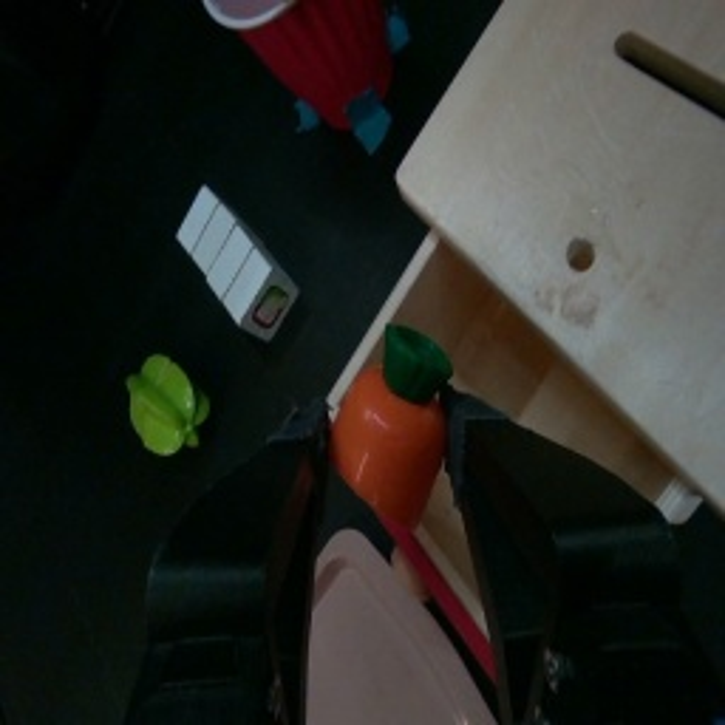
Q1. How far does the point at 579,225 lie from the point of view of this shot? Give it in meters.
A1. 0.15 m.

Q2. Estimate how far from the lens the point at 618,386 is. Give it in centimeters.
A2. 14 cm.

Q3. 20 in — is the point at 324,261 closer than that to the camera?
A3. Yes.

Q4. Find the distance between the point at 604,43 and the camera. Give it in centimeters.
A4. 16 cm.

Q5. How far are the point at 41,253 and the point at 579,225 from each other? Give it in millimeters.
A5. 527 mm.

